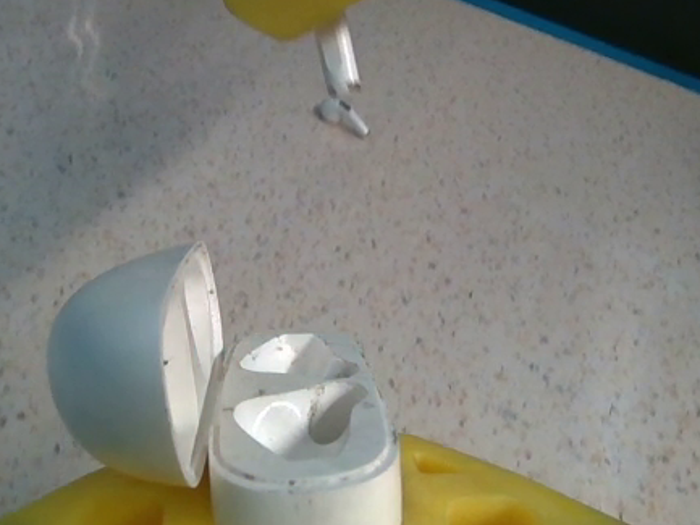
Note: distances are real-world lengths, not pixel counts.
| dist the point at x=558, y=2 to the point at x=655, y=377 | 417 millimetres |
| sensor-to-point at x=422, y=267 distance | 291 millimetres |
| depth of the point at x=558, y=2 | 576 millimetres |
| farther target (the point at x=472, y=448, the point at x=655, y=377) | The point at x=655, y=377 |
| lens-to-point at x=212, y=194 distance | 290 millimetres |
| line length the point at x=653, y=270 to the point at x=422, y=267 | 129 millimetres |
